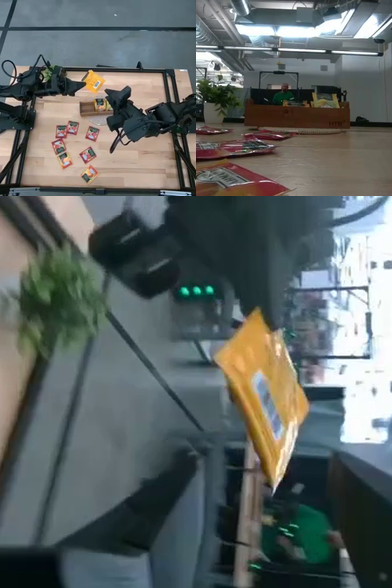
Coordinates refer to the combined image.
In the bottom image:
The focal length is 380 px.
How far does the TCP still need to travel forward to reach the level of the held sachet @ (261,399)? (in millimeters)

69mm

